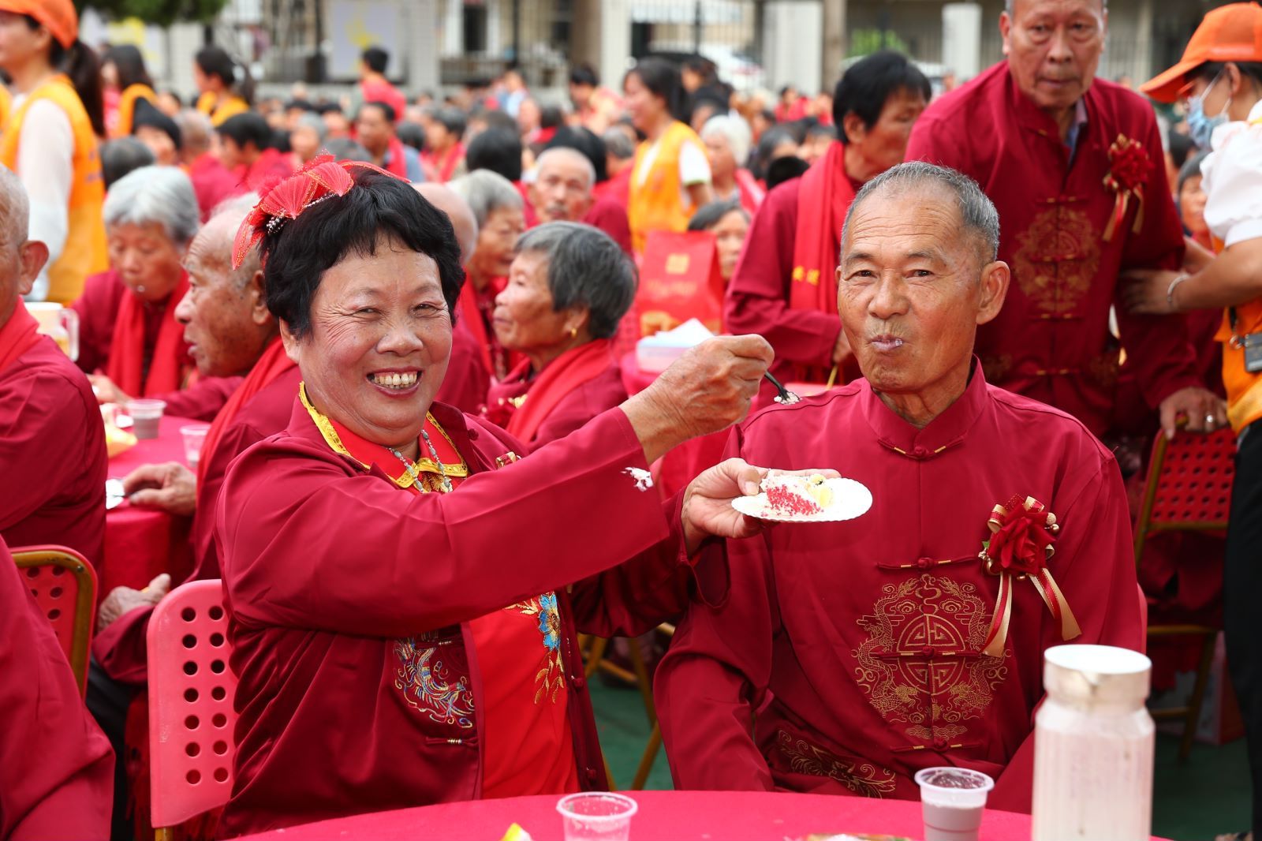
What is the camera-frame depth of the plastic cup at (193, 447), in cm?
397.7
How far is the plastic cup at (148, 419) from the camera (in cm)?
439.8
